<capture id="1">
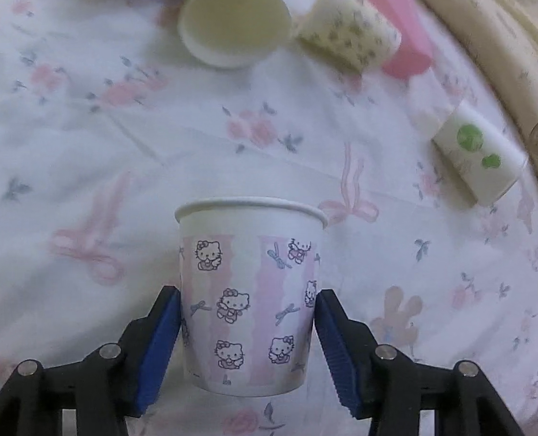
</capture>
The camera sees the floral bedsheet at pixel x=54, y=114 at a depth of fifteen centimetres.
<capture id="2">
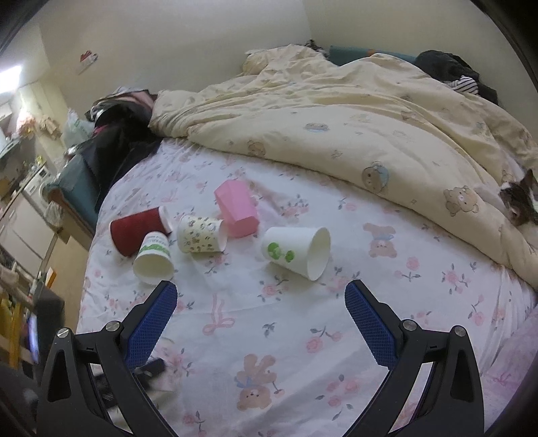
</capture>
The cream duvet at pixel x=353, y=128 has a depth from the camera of thirty-eight centimetres.
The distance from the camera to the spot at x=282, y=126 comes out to forty-three centimetres.
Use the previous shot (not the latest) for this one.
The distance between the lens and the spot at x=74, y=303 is thirteen centimetres.
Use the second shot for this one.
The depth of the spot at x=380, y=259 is twenty-six centimetres.
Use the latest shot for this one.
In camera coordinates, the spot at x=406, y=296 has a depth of twenty-one centimetres.
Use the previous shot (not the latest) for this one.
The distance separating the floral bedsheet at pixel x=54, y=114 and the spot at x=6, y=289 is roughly eleven centimetres.
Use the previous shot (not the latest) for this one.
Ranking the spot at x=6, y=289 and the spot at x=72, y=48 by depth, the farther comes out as the spot at x=72, y=48.
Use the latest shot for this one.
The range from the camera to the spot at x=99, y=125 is eighty centimetres.
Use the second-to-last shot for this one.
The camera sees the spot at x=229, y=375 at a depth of nine centimetres.
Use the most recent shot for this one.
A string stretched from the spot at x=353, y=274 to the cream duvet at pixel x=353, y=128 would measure thirty-one centimetres.
